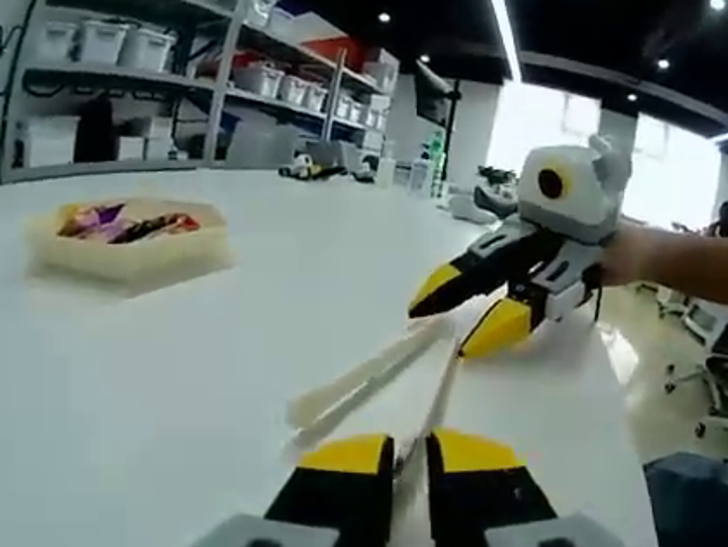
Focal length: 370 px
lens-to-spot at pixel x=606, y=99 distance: 4.15 metres
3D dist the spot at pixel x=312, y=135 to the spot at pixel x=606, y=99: 4.36 metres
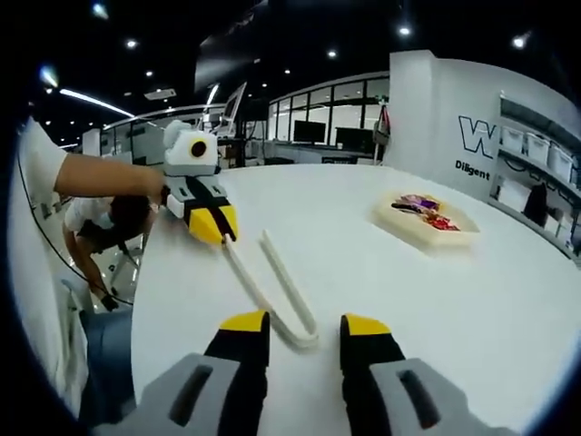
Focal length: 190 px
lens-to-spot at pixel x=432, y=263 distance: 0.19 metres
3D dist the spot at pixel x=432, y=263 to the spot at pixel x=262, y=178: 0.46 metres
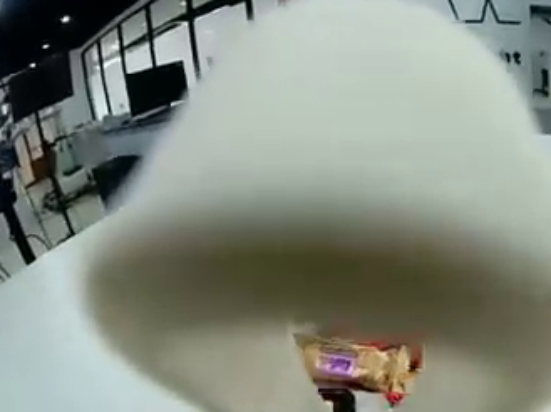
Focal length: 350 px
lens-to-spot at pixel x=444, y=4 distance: 1.91 metres
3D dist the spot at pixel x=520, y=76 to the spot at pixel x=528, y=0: 0.75 metres
